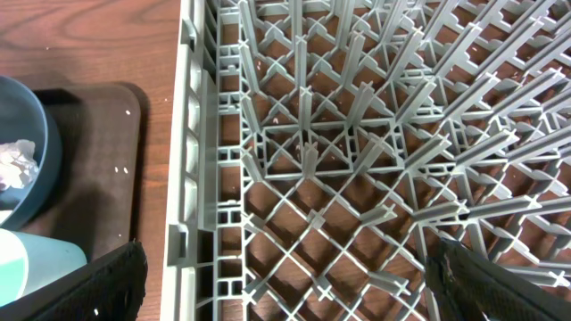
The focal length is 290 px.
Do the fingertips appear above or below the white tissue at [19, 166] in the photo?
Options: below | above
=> below
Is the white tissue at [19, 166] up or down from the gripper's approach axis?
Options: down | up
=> down
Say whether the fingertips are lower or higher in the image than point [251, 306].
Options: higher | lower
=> higher
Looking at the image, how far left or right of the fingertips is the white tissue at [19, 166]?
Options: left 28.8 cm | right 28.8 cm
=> left 28.8 cm
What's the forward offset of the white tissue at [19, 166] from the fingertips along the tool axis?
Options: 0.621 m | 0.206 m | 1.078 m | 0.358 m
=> 0.206 m
